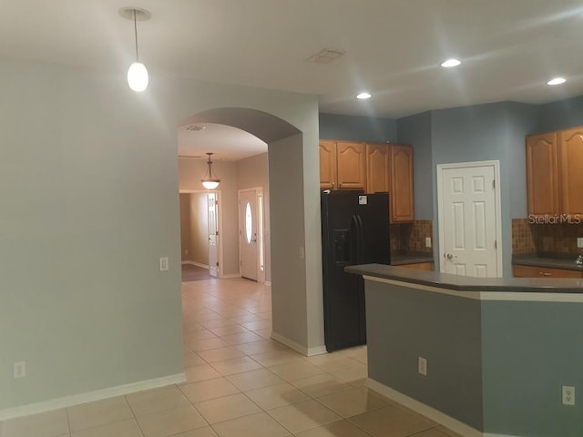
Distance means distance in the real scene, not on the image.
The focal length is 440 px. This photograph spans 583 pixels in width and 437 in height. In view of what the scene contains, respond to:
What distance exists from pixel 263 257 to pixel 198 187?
2.18m

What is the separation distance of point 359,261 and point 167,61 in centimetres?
278

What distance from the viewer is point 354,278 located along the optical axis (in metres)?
4.83

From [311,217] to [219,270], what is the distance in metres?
6.22

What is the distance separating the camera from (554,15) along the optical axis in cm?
290

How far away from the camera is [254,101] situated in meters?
4.31

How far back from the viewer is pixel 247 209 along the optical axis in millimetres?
10188

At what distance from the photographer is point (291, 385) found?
3.87 meters

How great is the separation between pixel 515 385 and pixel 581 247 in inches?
122

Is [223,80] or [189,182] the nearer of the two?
[223,80]

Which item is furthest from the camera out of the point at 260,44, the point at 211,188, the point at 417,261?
the point at 211,188

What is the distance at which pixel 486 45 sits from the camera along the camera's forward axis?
3418mm

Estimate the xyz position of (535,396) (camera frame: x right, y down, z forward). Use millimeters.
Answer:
(1498, 1095, 2725)

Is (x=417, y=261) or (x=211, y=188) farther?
(x=211, y=188)

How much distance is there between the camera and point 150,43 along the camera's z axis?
3152 mm

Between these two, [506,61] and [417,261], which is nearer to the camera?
[506,61]

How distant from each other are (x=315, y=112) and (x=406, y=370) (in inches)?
107

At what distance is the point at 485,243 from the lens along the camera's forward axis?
5348mm

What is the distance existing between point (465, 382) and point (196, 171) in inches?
317

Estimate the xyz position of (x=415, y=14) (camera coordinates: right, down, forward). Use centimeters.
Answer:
(79, -131, 283)

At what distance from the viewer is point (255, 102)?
170 inches

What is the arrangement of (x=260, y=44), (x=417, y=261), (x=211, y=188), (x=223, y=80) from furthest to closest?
(x=211, y=188) > (x=417, y=261) > (x=223, y=80) > (x=260, y=44)

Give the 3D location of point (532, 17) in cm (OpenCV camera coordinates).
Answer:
(159, -133, 293)
